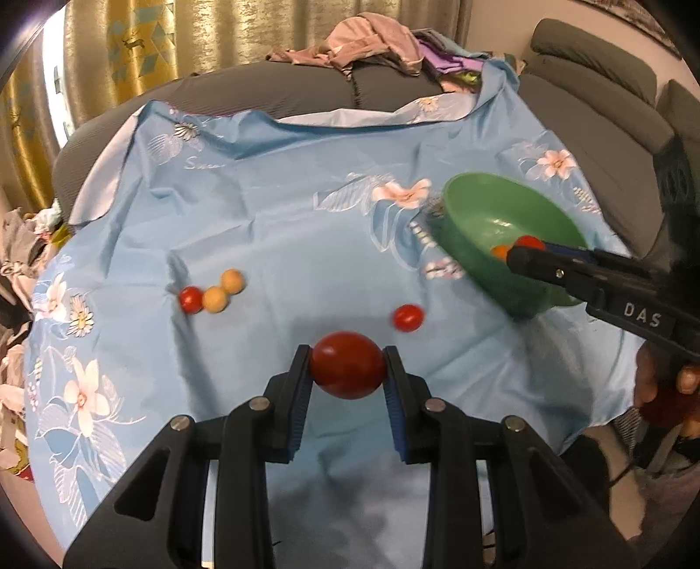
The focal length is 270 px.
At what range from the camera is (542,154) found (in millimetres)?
544

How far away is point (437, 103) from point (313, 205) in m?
0.50

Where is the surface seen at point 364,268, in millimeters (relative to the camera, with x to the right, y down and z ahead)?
(15, -20, 300)

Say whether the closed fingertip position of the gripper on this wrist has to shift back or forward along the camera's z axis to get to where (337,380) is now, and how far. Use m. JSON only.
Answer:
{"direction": "back", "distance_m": 0.028}

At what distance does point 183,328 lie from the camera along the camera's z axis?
0.22m

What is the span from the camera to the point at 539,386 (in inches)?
7.69

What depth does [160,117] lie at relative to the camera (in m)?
0.35

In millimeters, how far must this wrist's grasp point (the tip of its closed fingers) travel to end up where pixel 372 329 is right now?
122

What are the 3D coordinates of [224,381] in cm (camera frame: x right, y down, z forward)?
(-11.2, 8.4, 20.7)

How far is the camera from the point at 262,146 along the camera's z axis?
48.8 centimetres

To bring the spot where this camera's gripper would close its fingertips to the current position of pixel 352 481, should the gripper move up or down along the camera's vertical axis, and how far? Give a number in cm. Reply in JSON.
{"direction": "down", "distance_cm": 9.1}

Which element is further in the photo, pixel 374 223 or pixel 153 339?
pixel 374 223

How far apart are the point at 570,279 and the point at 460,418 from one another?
3.92 inches

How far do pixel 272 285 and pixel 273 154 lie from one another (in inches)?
13.75

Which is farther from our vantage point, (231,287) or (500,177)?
(500,177)

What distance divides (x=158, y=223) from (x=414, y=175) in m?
0.43

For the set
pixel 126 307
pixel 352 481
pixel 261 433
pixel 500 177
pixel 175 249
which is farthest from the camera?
pixel 500 177

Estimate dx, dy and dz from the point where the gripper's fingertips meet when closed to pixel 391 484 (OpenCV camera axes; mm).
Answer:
(27, 95, 8)

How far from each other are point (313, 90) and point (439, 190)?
1.236 feet

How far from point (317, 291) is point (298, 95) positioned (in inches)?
19.05

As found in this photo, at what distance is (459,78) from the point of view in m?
0.55

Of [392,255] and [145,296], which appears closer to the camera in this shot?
[145,296]

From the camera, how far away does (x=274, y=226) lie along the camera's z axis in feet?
1.03

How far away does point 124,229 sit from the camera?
1.047 ft

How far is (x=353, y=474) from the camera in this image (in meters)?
0.14

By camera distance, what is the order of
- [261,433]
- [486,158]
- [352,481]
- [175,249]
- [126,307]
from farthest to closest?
1. [486,158]
2. [175,249]
3. [126,307]
4. [352,481]
5. [261,433]

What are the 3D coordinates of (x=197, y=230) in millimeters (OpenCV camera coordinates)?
(-186, -68, 284)
